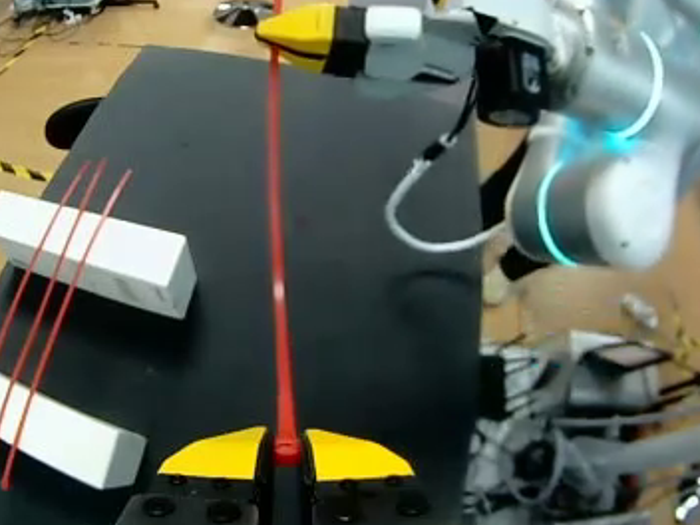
Comparing how far pixel (76, 22) and pixel (498, 510) are from the camera, the farther is pixel (76, 22).
In this photo, of pixel (126, 428) and pixel (358, 148), the more distant one is pixel (358, 148).
Pixel (358, 148) and pixel (68, 277) sit about 48.7 cm from each other.
Measured from the camera, pixel (78, 70) is 166.0 cm away.
As for pixel (68, 277) and pixel (12, 122), the farther away is pixel (12, 122).
The distance from pixel (76, 22) to pixel (498, 510) is 310.6 cm.
Pixel (78, 70) and pixel (126, 428) sit about 204.1 cm from each other.
